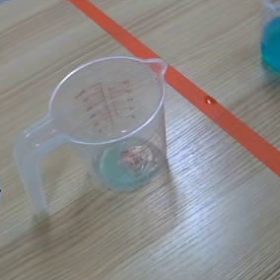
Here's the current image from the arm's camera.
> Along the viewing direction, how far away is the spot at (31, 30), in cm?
about 54.2 cm
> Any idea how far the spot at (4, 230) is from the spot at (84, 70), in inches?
about 6.3 in
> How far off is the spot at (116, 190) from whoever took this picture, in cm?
about 35.0 cm
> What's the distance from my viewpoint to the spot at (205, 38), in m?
about 0.467 m
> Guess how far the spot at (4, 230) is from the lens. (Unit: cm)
about 34.2 cm
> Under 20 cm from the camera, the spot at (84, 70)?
nope
